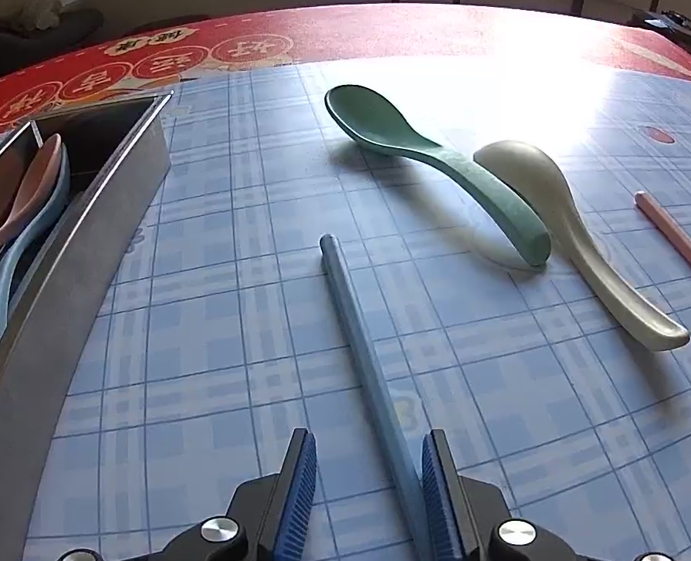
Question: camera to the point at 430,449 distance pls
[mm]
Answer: 107mm

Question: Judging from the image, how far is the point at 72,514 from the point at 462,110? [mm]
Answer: 286mm

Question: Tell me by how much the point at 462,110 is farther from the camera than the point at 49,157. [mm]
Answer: 84mm

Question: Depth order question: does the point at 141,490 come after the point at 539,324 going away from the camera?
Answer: No

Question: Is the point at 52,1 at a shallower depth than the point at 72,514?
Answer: No

